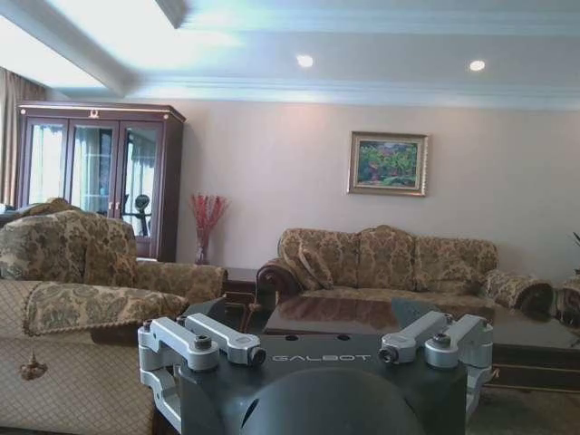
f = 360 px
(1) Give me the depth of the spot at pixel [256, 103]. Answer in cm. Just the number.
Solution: 383.9
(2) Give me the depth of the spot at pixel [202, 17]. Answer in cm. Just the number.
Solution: 282.6
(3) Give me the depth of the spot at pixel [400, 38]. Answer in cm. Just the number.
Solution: 286.2
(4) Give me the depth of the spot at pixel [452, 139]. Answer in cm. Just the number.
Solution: 371.1
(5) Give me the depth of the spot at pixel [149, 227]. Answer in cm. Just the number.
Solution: 349.4
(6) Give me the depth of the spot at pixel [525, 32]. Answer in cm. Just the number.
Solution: 268.5
